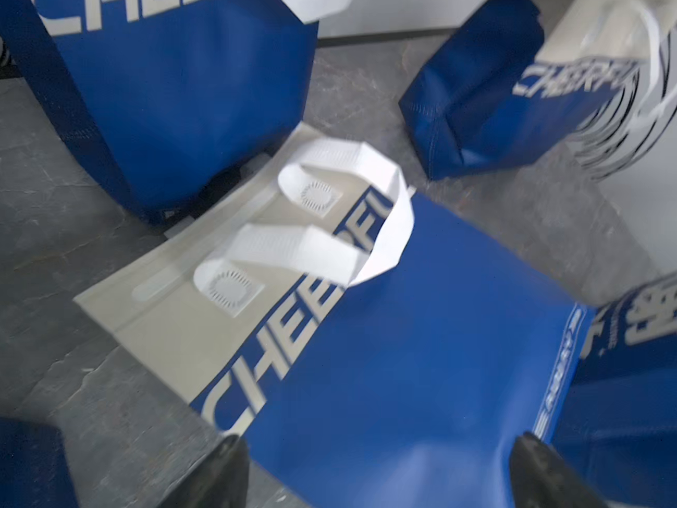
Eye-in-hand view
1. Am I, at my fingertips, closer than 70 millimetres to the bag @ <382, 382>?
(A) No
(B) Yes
A
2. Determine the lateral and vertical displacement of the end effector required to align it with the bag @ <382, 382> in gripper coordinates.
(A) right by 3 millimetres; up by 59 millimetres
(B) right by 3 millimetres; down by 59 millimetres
B
